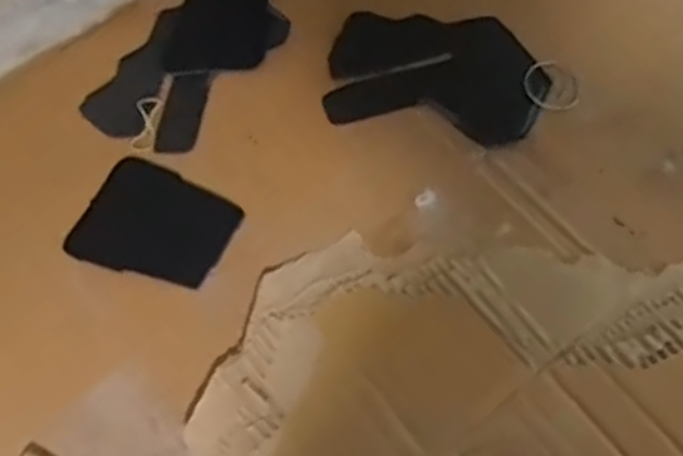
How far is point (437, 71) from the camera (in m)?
0.708
